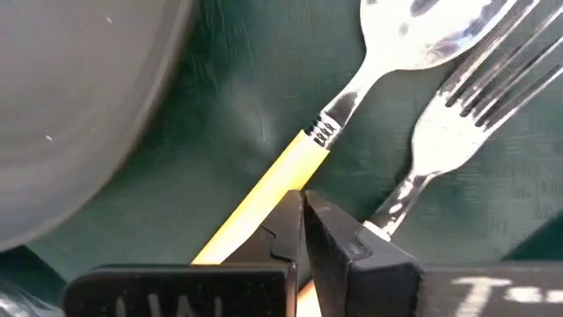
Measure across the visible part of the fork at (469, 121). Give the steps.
Real span ≈ 2.5 cm
Endpoints: (438, 89), (486, 139)
Apparent span = √((486 - 438)² + (139 - 89)²) = 69 px
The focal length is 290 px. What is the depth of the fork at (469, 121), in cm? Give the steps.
Distance from the camera = focal length × real span / apparent span = 290 × 2.5 / 69 = 10.5 cm
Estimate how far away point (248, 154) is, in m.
0.120
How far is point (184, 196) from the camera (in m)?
0.128
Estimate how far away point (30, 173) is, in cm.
13.6
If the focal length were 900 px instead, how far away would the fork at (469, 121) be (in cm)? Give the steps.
Distance from the camera = focal length × real span / apparent span = 900 × 2.5 / 69 = 32.6 cm
